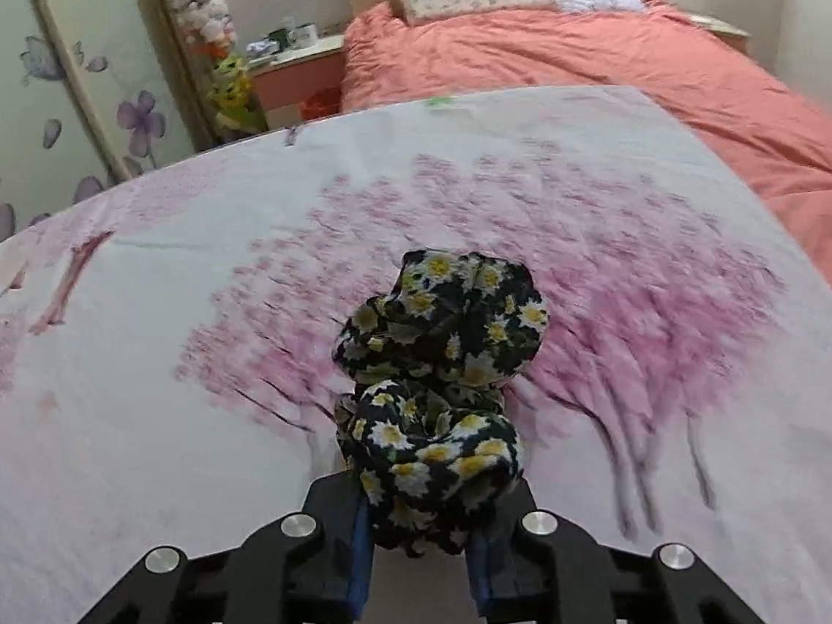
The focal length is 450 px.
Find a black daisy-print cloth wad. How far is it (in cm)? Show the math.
Position in the image: (431, 354)
Edge pixels: (404, 547), (455, 253)
Apparent size = sqrt((455 - 404)^2 + (547 - 253)^2) = 298 px
Real size: about 6.6 cm
Depth = focal length * real size / apparent size = 450 * 6.6 / 298 = 10.0 cm
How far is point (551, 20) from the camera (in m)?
1.381
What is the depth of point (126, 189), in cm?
31.3
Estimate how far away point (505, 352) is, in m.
0.098
